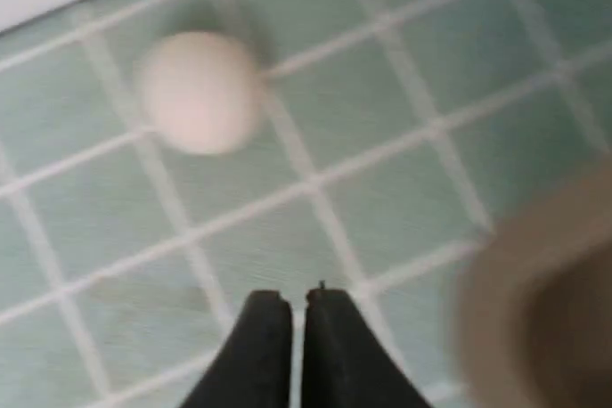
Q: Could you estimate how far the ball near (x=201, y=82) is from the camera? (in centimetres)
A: 27 centimetres, roughly.
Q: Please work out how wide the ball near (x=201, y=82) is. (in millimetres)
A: That'd be about 41 millimetres.
